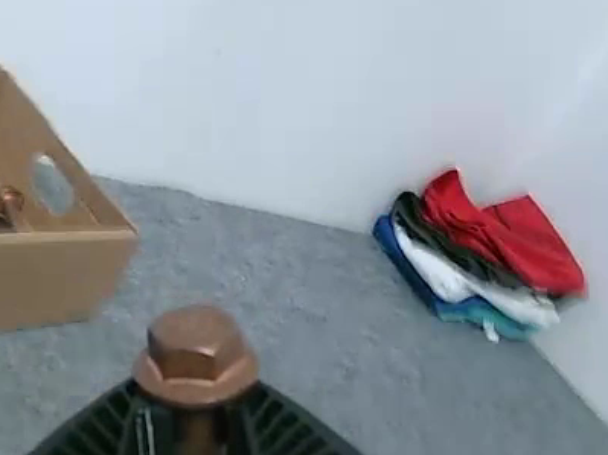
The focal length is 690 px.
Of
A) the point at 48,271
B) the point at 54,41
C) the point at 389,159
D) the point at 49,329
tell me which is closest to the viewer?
the point at 48,271

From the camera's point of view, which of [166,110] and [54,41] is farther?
[166,110]

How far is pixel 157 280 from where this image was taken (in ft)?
1.581

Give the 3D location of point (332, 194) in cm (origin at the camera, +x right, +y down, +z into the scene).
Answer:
(2.9, -3.4, 72.0)

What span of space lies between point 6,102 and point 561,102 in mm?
576

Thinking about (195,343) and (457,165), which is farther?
(457,165)

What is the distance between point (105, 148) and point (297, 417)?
0.483 meters

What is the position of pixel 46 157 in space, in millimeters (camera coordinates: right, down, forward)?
(-171, -47, 447)

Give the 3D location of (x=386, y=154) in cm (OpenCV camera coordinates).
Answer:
(8.3, -7.4, 71.8)

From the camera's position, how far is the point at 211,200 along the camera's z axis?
63.4cm

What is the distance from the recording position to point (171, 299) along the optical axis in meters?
0.472

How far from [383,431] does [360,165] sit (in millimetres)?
309

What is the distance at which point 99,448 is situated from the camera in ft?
0.336

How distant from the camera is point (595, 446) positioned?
64.0 centimetres

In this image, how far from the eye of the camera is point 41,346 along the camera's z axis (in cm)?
36.9

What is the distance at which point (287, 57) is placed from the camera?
585 mm

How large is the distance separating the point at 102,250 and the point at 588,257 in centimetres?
54.8

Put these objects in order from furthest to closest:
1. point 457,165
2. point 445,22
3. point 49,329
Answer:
1. point 457,165
2. point 445,22
3. point 49,329

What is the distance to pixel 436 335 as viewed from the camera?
65.6 centimetres

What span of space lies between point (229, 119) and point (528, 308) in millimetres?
356

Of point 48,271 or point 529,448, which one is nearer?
point 48,271

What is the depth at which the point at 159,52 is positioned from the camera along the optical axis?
20.74 inches
